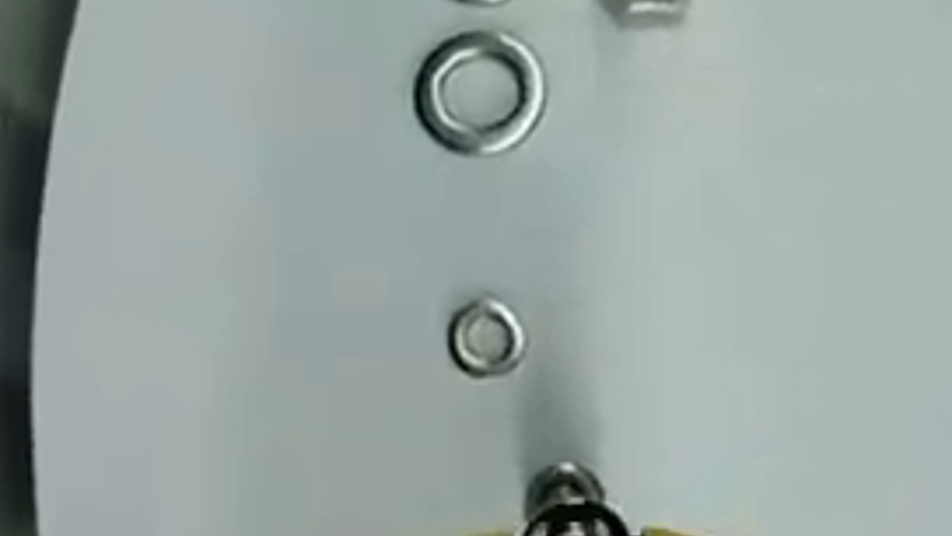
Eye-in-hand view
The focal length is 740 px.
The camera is 18.7 centimeters above the table.
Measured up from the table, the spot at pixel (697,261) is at 0.0 centimeters.
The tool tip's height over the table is 5.0 centimeters.
